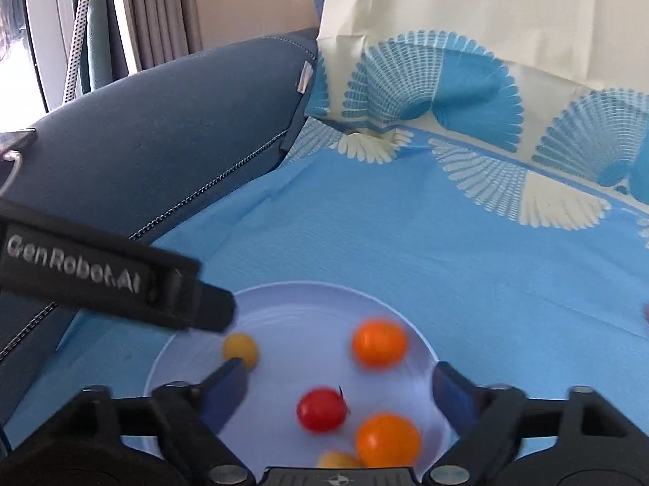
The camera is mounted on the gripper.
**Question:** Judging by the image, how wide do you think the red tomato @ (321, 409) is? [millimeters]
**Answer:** I'd say 31 millimeters.

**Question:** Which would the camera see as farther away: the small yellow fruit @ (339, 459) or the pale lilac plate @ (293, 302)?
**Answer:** Looks like the pale lilac plate.

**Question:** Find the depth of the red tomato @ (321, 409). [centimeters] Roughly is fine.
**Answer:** Roughly 21 centimeters.

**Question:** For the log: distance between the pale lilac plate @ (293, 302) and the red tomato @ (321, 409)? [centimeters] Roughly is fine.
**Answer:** 10 centimeters

